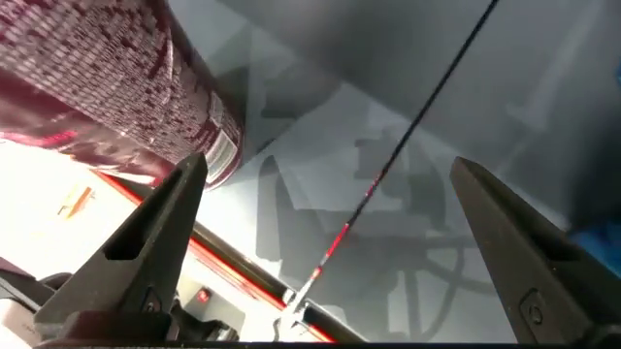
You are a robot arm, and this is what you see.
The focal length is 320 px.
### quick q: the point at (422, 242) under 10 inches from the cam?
Yes

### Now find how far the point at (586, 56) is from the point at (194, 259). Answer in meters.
About 0.299 meters, straight-line.

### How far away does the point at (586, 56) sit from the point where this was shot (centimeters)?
The camera is 22.3 centimeters from the point at (586, 56).

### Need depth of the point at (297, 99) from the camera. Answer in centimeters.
Roughly 21.3 centimeters.

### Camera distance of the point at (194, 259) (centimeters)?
Roughly 19.2 centimeters.

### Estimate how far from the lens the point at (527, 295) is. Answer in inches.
It's 3.1 inches away.

